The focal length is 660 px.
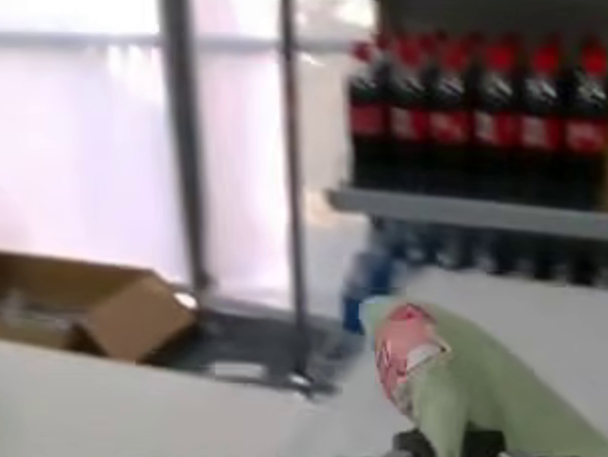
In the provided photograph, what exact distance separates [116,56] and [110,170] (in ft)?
1.11

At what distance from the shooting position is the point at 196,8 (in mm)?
1861

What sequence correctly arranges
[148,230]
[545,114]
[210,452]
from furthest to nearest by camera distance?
[148,230], [545,114], [210,452]

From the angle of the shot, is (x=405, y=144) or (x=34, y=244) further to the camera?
(x=34, y=244)

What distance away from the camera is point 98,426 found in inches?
16.54

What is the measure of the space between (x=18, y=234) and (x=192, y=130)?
0.79 metres

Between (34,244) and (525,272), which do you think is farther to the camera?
(34,244)

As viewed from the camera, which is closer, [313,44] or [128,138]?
[313,44]

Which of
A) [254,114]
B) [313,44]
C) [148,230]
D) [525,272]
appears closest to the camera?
[525,272]

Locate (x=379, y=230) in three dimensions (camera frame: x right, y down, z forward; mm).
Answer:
(158, 5, 1344)

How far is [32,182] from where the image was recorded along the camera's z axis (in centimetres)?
225.0

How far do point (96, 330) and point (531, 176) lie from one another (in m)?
1.27

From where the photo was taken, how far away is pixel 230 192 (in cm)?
199.2

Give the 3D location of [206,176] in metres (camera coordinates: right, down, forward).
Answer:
(-0.274, -0.146, 2.001)

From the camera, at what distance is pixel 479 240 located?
122.5 cm

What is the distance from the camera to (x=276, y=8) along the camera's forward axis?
1756 millimetres

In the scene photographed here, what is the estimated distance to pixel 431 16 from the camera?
1320mm

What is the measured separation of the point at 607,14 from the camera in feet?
3.85

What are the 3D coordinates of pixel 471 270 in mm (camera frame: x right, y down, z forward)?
(297, 74, 1136)

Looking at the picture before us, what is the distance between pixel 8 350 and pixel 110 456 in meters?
0.17

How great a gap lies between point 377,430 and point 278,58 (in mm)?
1509

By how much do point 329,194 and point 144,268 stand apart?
46.75 inches

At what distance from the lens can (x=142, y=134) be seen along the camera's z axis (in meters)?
2.04
